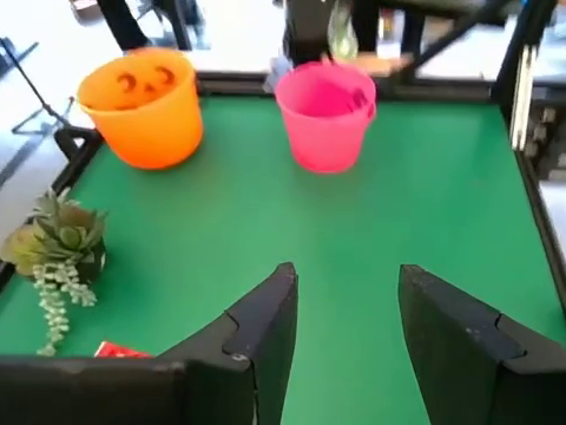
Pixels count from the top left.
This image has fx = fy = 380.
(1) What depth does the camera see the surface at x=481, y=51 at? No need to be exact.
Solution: About 78 cm
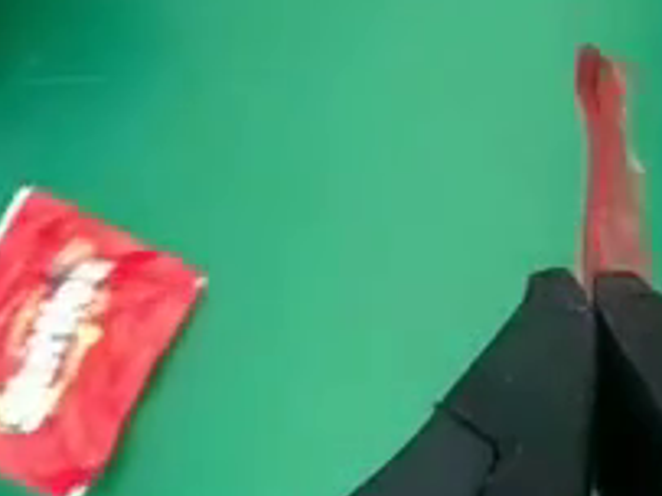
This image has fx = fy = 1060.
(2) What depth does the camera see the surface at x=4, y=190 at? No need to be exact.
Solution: About 38 cm
